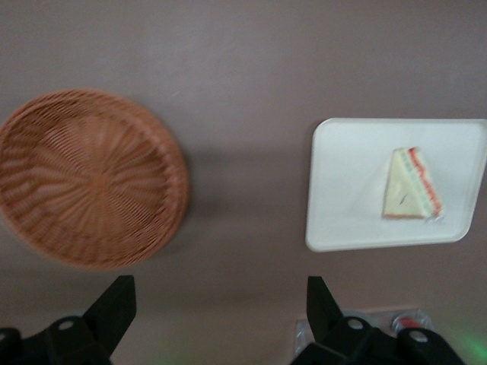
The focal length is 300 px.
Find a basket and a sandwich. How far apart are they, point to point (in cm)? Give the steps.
Basket: pixel (87, 178), depth ≈ 49.5 cm
Sandwich: pixel (409, 186), depth ≈ 54.1 cm
Offset across the image ≈ 56.8 cm
Depth offset = 54.1 - 49.5 = 4.6 cm
Straight-line distance = sqrt(offset across the image^2 + depth offset^2) = sqrt(56.8^2 + 4.6^2) = 57.0 cm
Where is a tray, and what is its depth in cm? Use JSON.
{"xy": [342, 189], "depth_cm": 58.5}
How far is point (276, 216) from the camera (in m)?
0.580
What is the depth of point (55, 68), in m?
0.455
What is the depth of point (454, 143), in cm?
59.4
